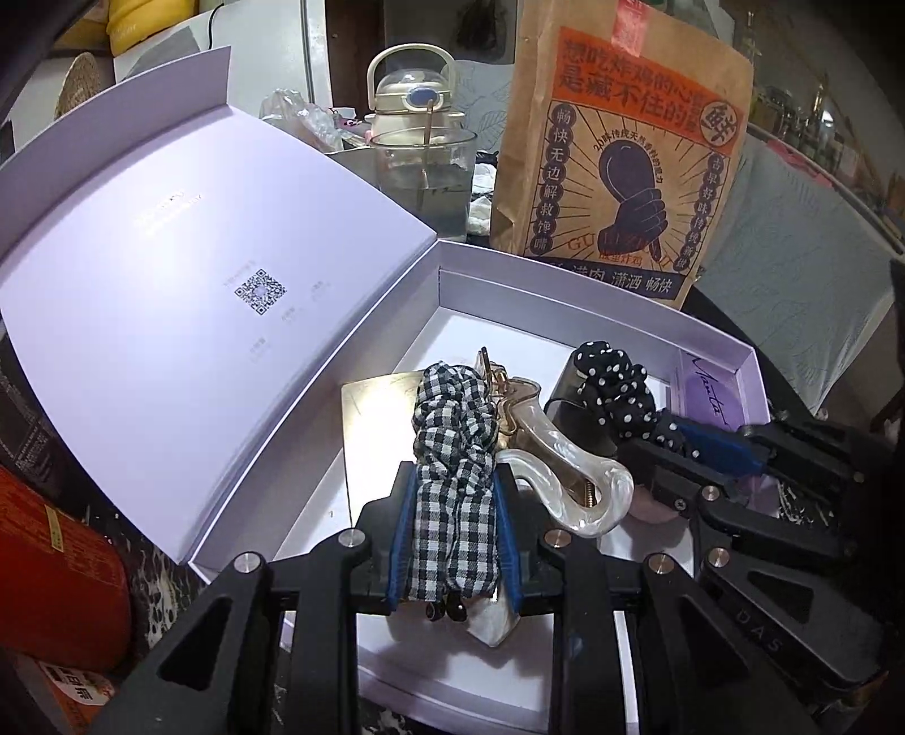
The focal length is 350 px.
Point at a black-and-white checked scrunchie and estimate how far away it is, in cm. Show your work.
Position in the image: (452, 429)
Endpoints: (416, 481), (491, 483)
Size in pixels = sqrt((491 - 416)**2 + (483 - 481)**2) = 75 px
Actual size ~ 2.4 cm
Distance = focal length * actual size / size in pixels = 350 * 2.4 / 75 = 11.2 cm
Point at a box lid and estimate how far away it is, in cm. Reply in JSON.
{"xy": [169, 282], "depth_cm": 11.2}
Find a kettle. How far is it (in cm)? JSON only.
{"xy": [408, 85], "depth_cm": 24.3}
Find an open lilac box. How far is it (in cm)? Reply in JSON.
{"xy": [594, 288], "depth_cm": 18.7}
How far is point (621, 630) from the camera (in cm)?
11.6
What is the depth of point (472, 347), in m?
0.221
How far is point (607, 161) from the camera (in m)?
0.155
